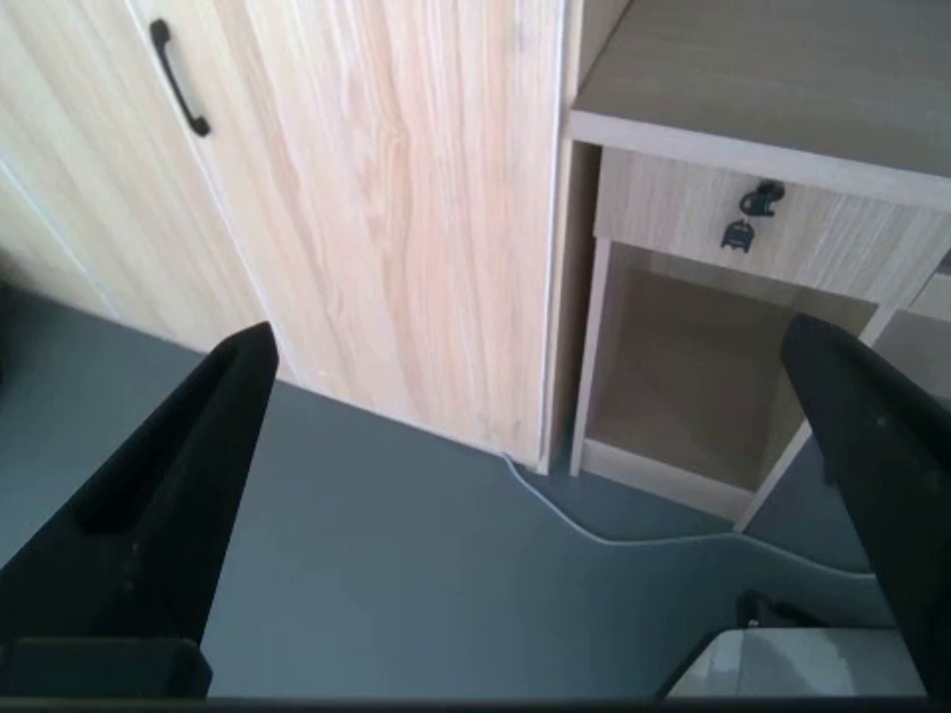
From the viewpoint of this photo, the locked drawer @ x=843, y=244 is 57.5 cm away.
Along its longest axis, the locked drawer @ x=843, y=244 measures 29.9 cm.
